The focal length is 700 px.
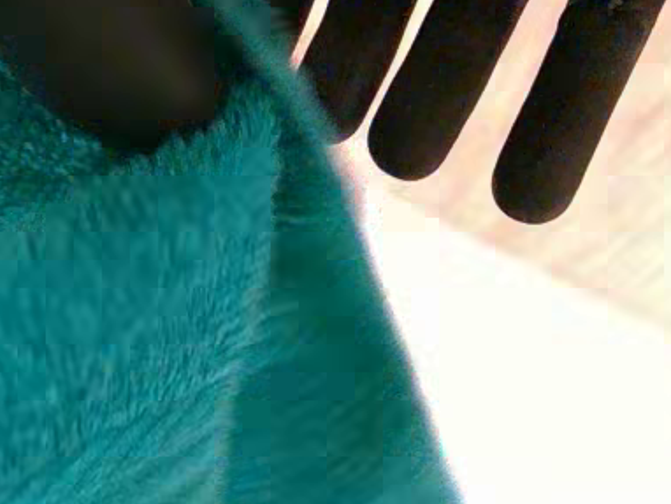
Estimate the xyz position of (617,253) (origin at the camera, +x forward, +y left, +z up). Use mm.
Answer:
(500, -202, -1)

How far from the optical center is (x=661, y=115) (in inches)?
18.42

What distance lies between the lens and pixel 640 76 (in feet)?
1.54

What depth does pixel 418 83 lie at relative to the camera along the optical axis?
13.0cm

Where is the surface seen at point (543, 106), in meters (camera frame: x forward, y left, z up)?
(0.119, -0.036, 0.025)

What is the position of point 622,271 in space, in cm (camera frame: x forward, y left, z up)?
(50.0, -20.5, -1.3)

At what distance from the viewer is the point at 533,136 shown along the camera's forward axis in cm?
12.0

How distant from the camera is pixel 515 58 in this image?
0.51 m

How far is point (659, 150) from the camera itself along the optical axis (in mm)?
473

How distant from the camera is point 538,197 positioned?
121 mm

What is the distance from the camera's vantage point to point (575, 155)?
0.390ft

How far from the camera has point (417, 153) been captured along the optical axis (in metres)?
0.13
